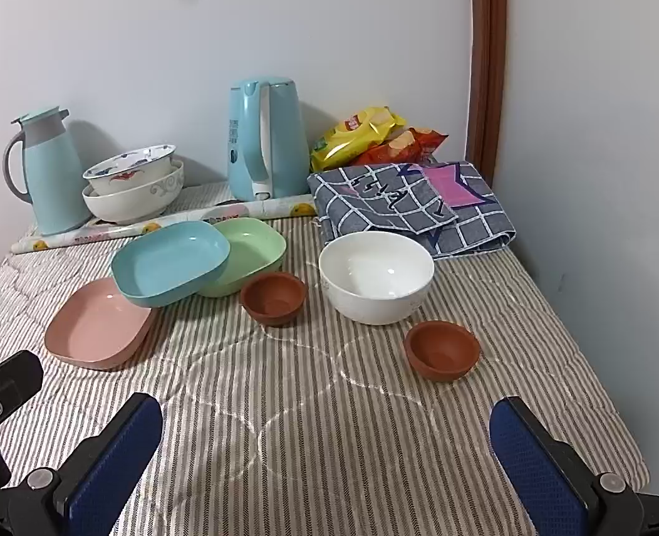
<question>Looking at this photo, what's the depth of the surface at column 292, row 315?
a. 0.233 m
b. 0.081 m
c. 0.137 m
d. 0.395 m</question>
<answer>d.</answer>
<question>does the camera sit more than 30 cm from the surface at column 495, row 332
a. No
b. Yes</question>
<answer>b.</answer>
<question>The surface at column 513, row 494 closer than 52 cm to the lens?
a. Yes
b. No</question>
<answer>a.</answer>
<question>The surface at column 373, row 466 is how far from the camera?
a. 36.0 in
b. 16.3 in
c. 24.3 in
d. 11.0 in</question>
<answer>d.</answer>
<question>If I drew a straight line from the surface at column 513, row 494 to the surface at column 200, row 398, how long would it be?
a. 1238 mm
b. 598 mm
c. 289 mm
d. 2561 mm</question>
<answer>c.</answer>
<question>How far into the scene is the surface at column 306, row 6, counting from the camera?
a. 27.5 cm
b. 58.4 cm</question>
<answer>b.</answer>
